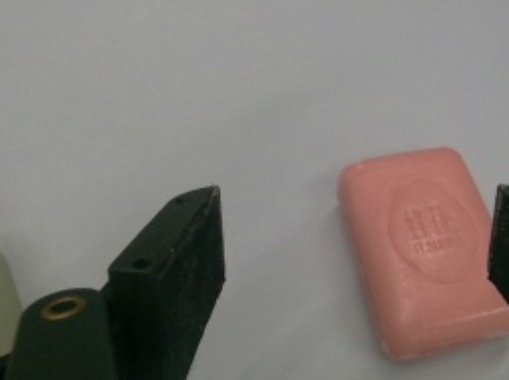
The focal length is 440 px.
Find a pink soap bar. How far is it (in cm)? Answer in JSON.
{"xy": [413, 209], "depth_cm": 16.2}
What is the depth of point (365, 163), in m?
0.174
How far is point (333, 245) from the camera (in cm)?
18.6
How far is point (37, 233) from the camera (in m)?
0.189
